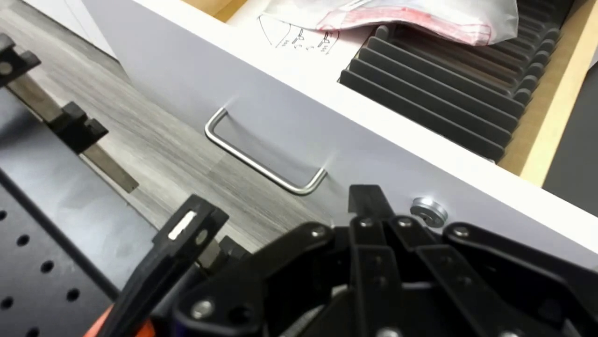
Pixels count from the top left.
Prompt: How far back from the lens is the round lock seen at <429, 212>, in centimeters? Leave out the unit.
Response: 24.4

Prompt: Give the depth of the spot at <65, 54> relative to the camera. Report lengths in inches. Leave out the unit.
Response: 56.0

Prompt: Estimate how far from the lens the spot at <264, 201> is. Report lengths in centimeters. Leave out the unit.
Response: 111.8

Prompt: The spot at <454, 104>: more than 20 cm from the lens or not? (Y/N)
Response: Y

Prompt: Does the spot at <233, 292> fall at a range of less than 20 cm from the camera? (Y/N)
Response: Y

